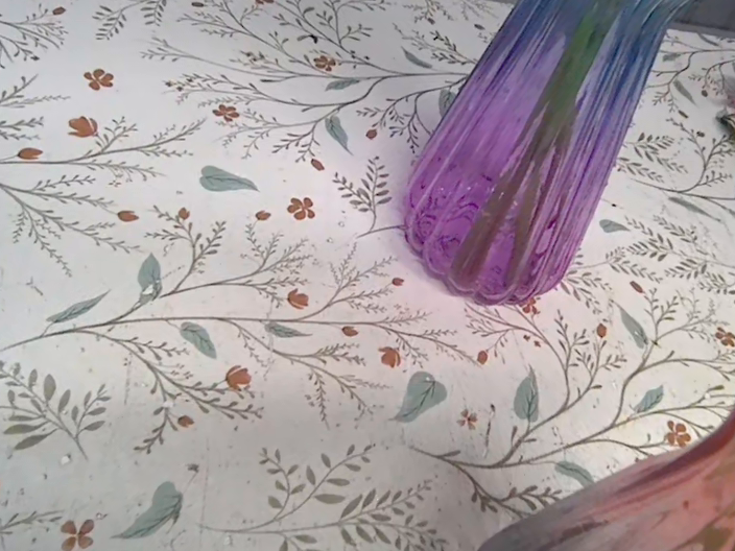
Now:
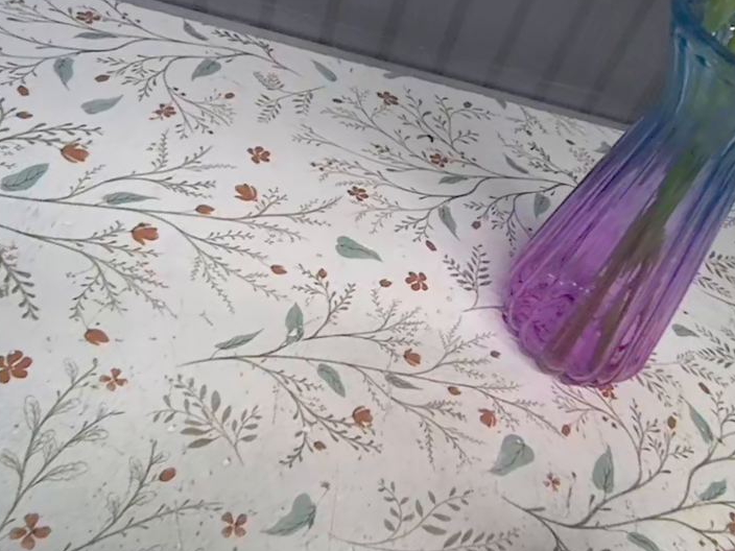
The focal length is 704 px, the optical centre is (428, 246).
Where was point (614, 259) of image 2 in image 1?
[520, 152]
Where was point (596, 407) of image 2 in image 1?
[517, 326]
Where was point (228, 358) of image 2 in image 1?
[64, 332]
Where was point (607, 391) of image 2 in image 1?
[528, 306]
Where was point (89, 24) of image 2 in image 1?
out of view
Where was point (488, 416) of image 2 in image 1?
[390, 355]
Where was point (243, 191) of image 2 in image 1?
[80, 126]
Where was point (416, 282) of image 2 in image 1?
[300, 209]
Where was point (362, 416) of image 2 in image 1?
[238, 378]
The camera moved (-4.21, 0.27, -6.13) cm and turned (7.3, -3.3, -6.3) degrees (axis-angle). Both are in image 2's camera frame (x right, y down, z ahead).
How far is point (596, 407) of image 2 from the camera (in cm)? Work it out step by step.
Match in image 1: (517, 326)
Lens distortion: small, but non-square pixels can throw off triangulation
Estimated depth ≈ 45.3 cm
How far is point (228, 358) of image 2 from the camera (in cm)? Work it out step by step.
Match in image 1: (64, 332)
Lens distortion: small
With the camera's turn undone = (64, 332) rotated by (-7.3, 3.3, 6.3) degrees = (95, 383)
Parallax in x = 95 - 228 = -133 px
Pixels from centre = 95 - 428 = -333 px
Depth = (focal length * move right - pixels from centre * move ahead) / parallax = (704 * (-4.21) - (-333) * (-6.13)) / (-133) = (-2963.84 - 2041.29) / (-133) = -5005.13 / (-133) = 37.6 cm
